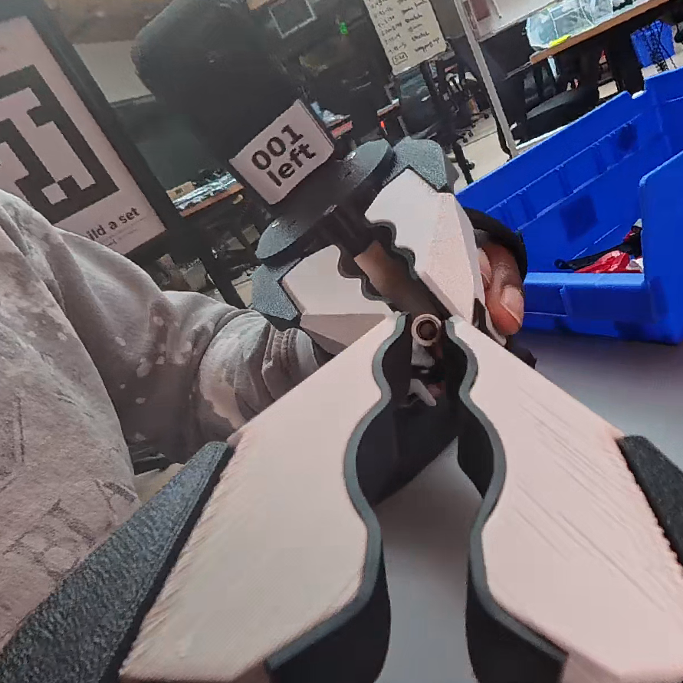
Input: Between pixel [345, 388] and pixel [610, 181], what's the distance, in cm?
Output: approx. 51.8 cm
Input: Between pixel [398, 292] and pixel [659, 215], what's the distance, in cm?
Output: approx. 15.6 cm
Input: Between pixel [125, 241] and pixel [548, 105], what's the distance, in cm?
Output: approx. 295.0 cm
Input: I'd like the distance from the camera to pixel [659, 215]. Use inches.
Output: approx. 11.7 in
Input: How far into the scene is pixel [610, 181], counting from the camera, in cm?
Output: approx. 53.7 cm
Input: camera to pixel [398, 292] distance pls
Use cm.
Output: approx. 24.2 cm
